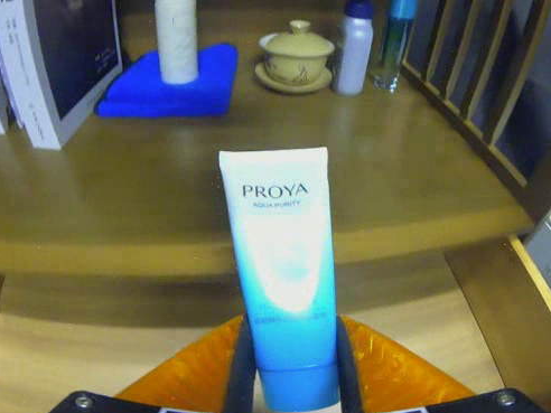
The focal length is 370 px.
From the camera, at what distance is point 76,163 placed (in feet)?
0.91

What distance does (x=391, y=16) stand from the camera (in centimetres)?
33.7

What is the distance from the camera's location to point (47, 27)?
21.6cm

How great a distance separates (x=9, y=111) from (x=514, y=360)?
0.56 meters

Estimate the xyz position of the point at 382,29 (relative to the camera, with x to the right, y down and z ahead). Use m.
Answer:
(0.135, -0.253, 0.397)

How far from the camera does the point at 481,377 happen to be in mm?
270

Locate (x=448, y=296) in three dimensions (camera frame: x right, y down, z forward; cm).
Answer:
(17.4, 11.0, 33.6)

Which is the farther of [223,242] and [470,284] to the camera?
[470,284]

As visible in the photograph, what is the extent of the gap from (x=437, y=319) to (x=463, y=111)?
0.808ft

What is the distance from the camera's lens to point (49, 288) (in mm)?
302

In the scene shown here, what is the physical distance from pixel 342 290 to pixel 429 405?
0.28 m

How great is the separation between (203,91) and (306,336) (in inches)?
11.47

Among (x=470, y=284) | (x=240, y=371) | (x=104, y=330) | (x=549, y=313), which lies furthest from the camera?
(x=470, y=284)

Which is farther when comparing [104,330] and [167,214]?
[104,330]

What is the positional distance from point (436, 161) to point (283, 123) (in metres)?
0.15

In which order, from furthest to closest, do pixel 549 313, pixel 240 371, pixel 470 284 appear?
pixel 470 284 > pixel 549 313 > pixel 240 371

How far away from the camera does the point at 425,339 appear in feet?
1.00

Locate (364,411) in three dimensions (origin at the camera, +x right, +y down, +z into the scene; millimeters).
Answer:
(21, 61, 77)

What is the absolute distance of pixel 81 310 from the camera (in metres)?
0.29

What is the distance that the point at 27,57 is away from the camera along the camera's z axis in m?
0.21

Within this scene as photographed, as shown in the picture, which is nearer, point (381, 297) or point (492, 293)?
point (492, 293)

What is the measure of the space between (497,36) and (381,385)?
336 mm

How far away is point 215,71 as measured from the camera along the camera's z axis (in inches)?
14.63
